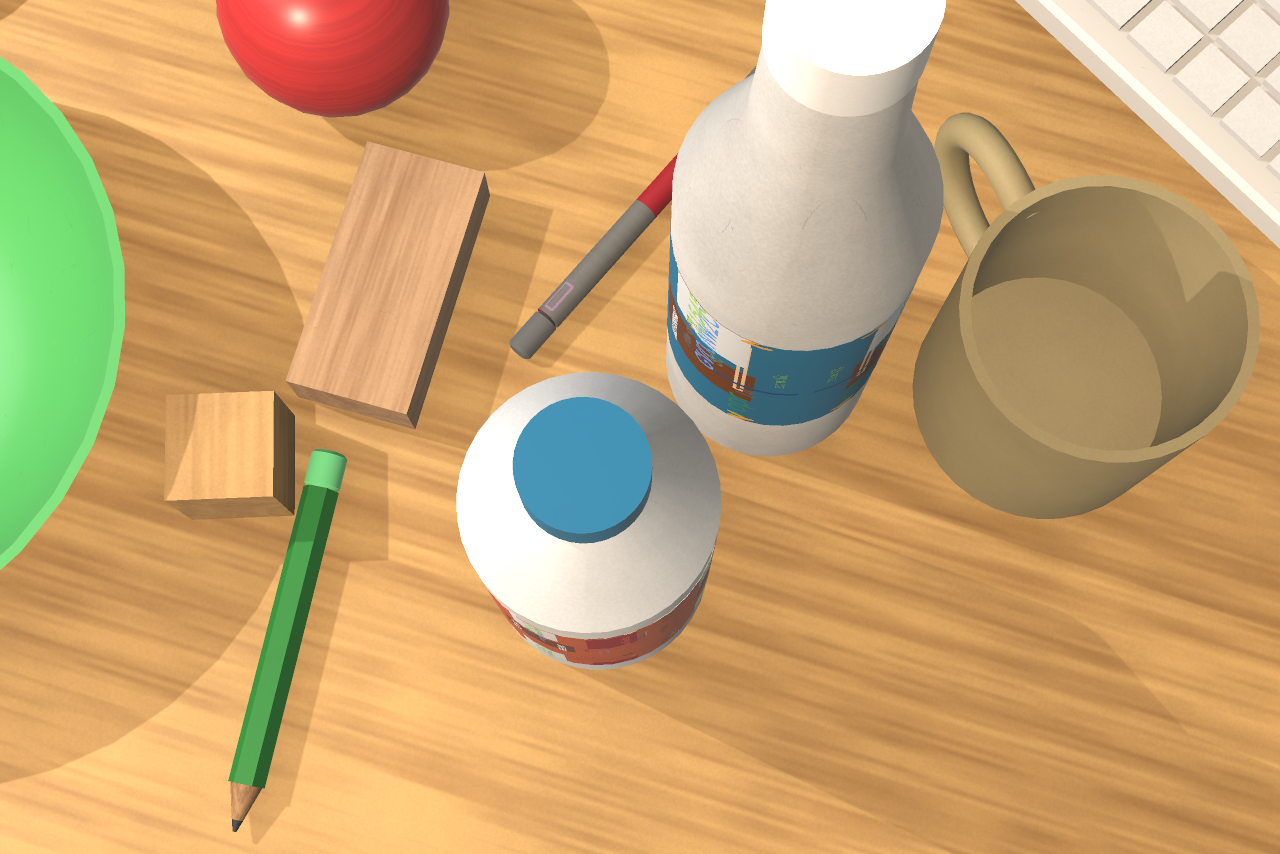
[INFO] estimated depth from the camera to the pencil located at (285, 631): 49 centimetres
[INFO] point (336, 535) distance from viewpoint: 51 centimetres
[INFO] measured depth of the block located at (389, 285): 50 centimetres
